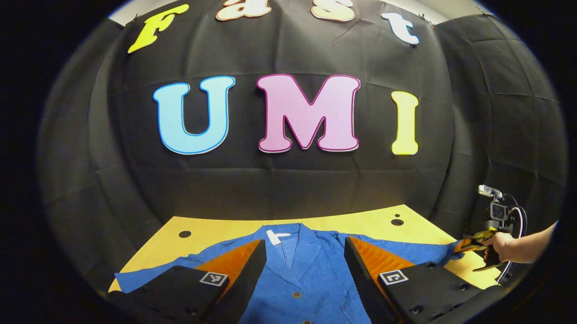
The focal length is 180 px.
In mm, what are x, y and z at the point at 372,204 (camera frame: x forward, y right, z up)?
(671, 349, -203)

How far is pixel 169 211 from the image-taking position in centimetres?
68.6

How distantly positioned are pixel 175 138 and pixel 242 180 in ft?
1.073

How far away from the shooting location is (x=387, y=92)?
0.546 m

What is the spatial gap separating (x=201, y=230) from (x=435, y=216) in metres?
1.188

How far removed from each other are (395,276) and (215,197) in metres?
0.700

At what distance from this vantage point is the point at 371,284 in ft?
0.226

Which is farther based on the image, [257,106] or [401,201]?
[401,201]

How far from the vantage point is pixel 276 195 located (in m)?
0.662

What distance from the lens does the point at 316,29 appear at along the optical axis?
19.19 inches

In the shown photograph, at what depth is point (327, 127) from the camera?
1.920ft

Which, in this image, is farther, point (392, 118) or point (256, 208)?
point (256, 208)

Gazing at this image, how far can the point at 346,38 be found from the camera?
1.621 feet

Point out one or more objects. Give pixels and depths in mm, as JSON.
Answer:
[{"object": "blue garment", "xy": [303, 288], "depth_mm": 318}, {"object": "desk", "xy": [208, 232], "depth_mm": 632}]

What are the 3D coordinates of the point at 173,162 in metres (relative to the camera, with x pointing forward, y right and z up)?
(0.615, -0.467, -0.001)

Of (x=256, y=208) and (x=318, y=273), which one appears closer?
(x=318, y=273)

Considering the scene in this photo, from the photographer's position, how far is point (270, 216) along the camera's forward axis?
0.693m

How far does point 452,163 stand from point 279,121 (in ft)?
2.808
